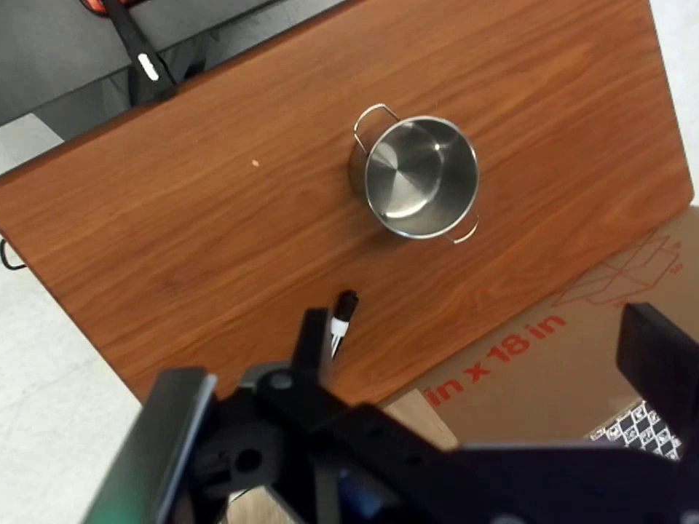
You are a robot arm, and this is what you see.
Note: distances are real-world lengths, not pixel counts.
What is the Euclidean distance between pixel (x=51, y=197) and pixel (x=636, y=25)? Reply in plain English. Best guess: 516 mm.
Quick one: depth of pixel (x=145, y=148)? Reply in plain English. 416 mm or so.
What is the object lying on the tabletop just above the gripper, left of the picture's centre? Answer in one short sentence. It is a marker pen with a black cap.
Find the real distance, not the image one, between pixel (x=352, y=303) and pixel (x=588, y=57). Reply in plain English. It comes to 310 mm.
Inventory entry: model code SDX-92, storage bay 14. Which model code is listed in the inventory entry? Model code SDX-92
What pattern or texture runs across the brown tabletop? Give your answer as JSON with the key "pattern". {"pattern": "wood grain"}
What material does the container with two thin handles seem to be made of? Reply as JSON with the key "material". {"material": "metal"}
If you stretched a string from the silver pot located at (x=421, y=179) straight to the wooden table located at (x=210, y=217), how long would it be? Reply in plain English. About 179 mm.
